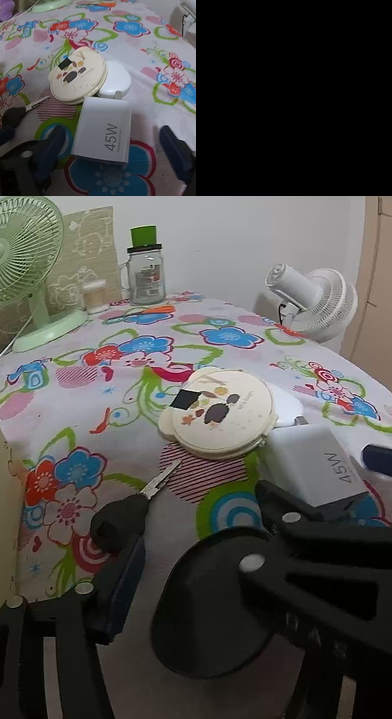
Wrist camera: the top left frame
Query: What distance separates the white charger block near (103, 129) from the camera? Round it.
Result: 11 cm.
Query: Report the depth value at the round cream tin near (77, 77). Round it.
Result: 14 cm.
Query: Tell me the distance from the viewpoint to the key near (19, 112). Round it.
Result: 14 cm.
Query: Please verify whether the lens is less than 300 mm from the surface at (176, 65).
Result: Yes.
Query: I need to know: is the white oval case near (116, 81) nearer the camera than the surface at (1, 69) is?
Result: Yes.
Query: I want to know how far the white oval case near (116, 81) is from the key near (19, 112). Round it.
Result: 12 cm.
